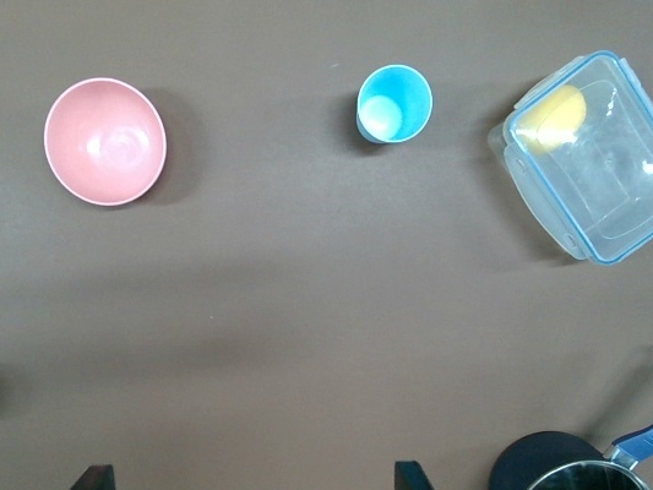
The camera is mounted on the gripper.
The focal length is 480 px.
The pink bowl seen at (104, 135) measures 13cm across.
